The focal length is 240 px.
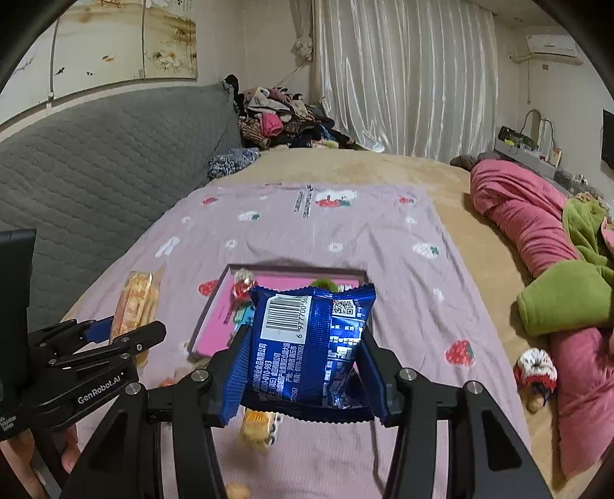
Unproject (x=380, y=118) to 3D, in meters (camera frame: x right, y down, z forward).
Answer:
(0.773, -1.541, 1.971)

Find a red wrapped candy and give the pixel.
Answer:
[243,286]

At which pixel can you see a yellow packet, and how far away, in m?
(134, 303), 0.159 m

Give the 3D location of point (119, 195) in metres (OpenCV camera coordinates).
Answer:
(-0.669, -0.263, 0.626)

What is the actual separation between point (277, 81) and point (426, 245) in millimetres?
2464

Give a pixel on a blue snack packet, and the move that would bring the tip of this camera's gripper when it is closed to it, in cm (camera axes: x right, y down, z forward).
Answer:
(307,342), offset (0.0, -0.4, -2.8)

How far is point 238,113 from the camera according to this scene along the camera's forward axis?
4.897 ft

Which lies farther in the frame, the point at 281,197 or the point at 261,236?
the point at 281,197

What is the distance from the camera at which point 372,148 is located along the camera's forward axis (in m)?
2.028

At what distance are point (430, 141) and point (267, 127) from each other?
1.824 m

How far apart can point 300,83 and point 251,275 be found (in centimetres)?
249.2

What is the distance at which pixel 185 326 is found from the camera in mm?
417

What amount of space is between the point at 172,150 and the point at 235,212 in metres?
0.556

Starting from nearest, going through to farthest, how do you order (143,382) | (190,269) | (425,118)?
1. (143,382)
2. (190,269)
3. (425,118)

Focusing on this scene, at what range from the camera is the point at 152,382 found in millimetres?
313

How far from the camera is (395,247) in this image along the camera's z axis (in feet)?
1.838

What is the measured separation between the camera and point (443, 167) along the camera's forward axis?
119.6cm

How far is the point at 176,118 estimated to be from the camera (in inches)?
34.66

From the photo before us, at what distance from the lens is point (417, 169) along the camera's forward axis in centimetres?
111.7

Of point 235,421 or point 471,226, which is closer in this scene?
point 235,421
